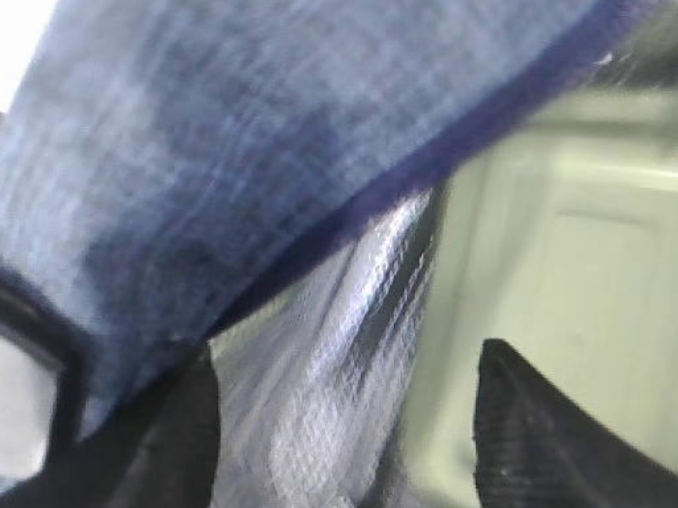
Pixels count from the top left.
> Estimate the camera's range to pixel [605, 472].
0.076 m
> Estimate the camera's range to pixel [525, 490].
0.090 m
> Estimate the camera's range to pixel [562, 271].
0.259 m
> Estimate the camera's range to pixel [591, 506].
0.070 m
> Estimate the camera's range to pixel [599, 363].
0.244 m
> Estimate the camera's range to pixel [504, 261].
0.277 m
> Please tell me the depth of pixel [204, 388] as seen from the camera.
0.108 m
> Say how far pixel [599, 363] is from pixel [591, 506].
0.188 m
